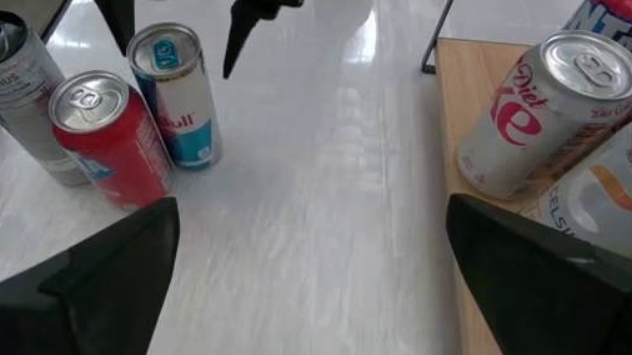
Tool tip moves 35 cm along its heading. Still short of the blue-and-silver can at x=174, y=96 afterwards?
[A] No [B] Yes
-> A
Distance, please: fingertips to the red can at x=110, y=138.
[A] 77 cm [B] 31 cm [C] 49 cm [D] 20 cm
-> D
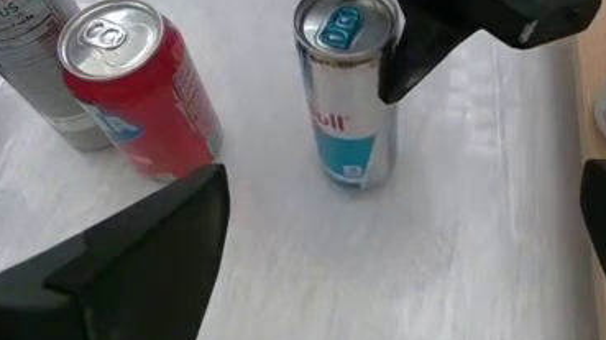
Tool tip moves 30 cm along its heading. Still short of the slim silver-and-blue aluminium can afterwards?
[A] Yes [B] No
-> B
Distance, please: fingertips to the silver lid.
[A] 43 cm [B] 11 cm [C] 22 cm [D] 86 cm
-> C
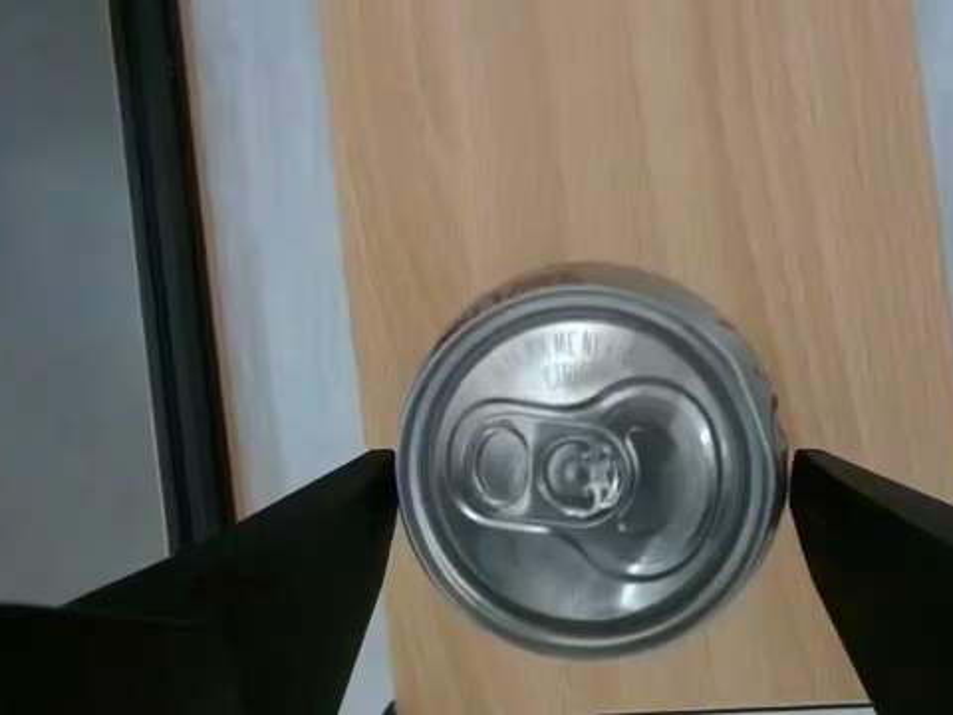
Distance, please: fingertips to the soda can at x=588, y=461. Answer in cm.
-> 2 cm.
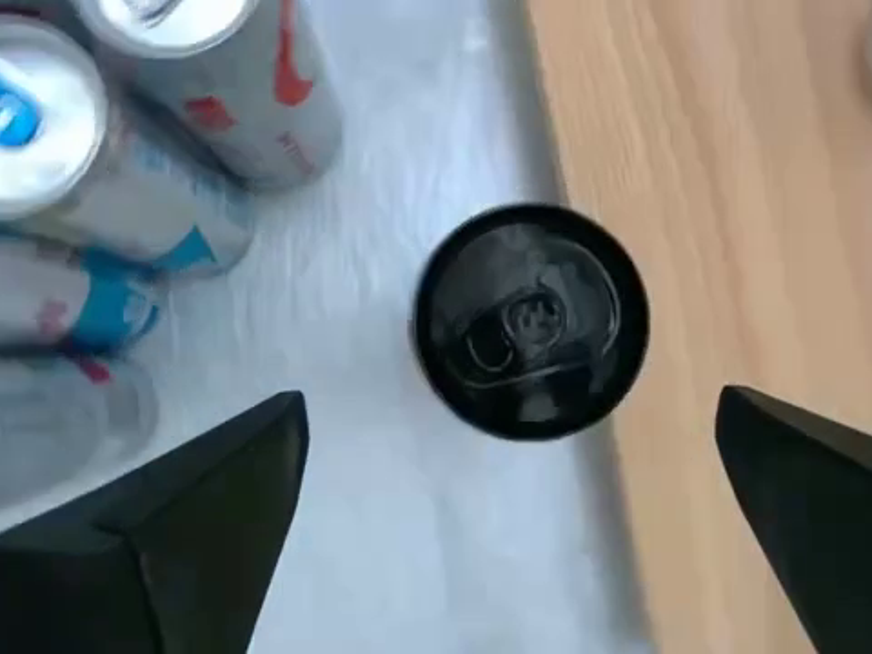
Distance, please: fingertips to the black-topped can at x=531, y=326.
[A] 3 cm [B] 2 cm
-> A
